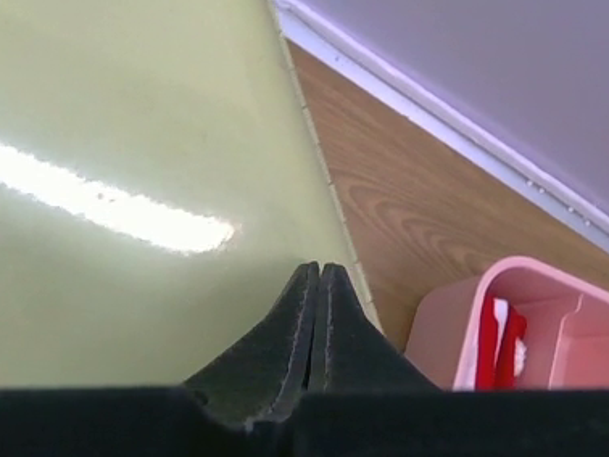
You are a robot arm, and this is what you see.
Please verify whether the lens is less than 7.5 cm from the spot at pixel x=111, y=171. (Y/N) N
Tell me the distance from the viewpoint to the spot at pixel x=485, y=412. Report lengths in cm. Roughly 3.3 cm
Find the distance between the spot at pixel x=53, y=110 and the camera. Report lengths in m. Roughly 0.148 m
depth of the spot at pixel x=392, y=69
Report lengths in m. Roughly 0.405 m
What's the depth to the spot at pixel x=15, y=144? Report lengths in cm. Roughly 14.5 cm
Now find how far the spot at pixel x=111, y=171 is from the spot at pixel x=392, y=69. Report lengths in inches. Roughly 11.3 in
